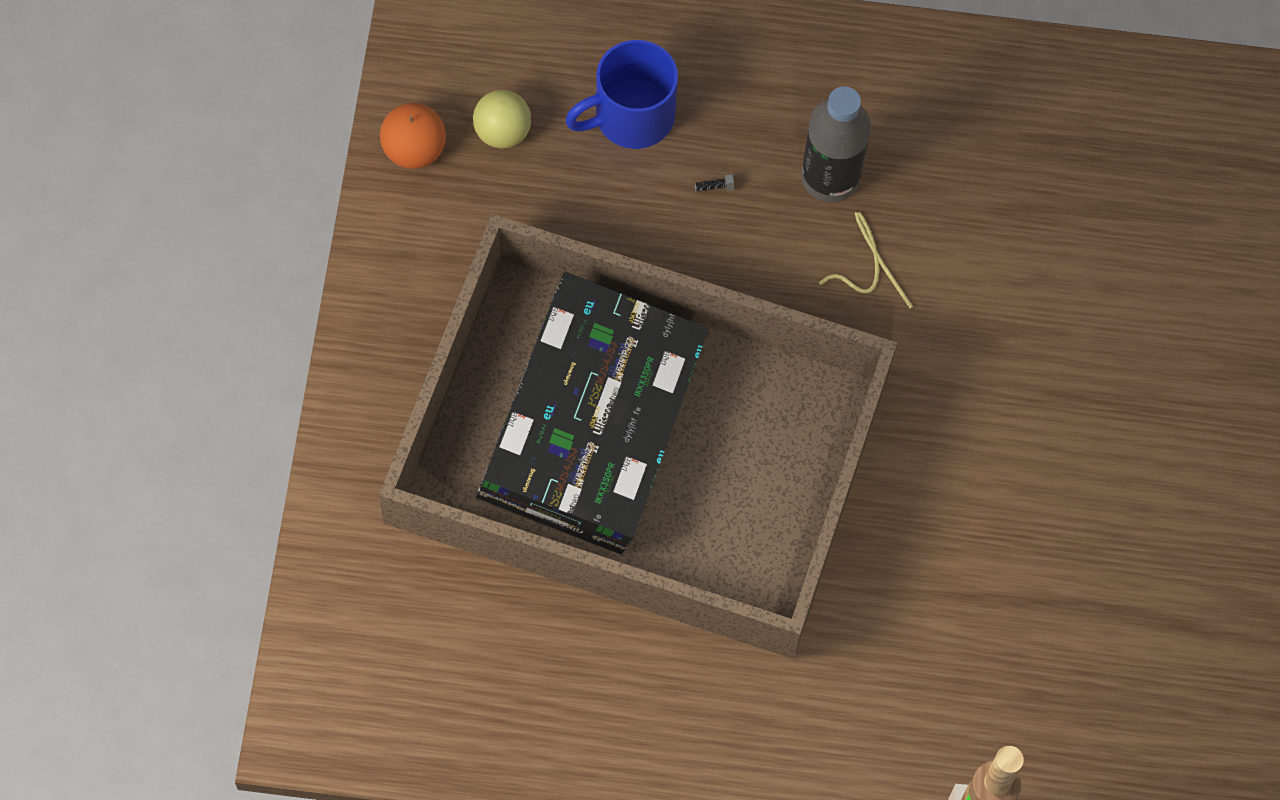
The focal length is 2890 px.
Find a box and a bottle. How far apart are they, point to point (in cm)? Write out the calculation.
Box: at (593, 413), depth ≈ 265.1 cm
Bottle: at (836, 146), depth ≈ 271.5 cm
Offset in the image plane ≈ 33.8 cm
Depth offset = 271.5 − 265.1 = 6.4 cm
Distance = √(offset in the image plane² + depth offset²) = √(33.8² + 6.4²) = 34.4 cm
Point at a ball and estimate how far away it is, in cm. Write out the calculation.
Pixel: (502, 119)
Opposite edges: (473, 119), (530, 119)
Size in pixels = 530 − 473 = 57 px
Real size ≈ 5.5 cm
Depth = focal length × real size / size in pixels = 2890 × 5.5 / 57 = 278.9 cm
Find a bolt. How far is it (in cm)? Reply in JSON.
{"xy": [716, 184], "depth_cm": 281.1}
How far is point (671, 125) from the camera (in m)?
2.838
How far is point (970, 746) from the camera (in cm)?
261.3
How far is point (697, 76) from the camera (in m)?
2.868
